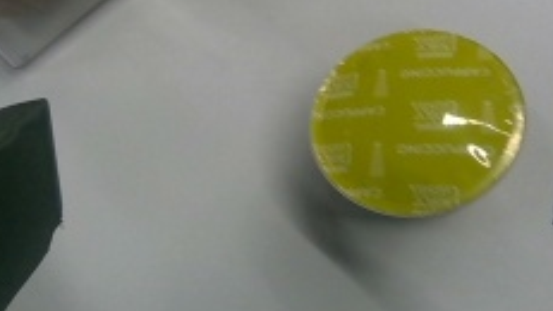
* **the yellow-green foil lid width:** 52 mm
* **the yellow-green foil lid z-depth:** 129 mm
